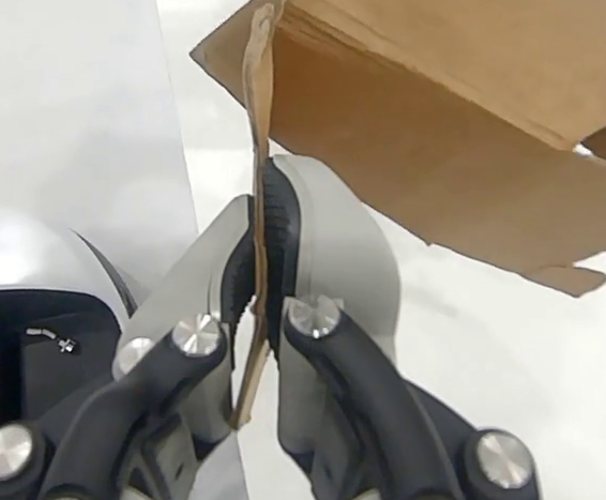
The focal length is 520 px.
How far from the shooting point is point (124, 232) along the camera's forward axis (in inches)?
40.61

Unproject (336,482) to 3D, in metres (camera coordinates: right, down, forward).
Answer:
(0.006, 0.037, 0.086)

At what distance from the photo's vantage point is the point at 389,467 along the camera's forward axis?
6.9cm

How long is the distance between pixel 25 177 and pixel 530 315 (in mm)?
1029

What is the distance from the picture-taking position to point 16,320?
652 mm

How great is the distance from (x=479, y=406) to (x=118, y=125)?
3.245 ft

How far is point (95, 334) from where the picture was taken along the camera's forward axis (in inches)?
26.26

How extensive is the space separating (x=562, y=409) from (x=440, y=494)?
317 millimetres

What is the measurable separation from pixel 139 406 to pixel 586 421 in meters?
0.340

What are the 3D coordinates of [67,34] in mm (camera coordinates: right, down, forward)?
(-561, -525, 1158)

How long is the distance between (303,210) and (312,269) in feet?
0.036

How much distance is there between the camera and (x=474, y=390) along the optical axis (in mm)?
339

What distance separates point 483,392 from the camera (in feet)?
1.113

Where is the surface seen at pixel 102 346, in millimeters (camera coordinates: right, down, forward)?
(-255, 130, 664)

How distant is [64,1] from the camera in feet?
3.894

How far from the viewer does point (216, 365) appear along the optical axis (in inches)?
3.35

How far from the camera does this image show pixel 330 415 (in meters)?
0.086

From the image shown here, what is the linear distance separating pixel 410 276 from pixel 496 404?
0.090 metres
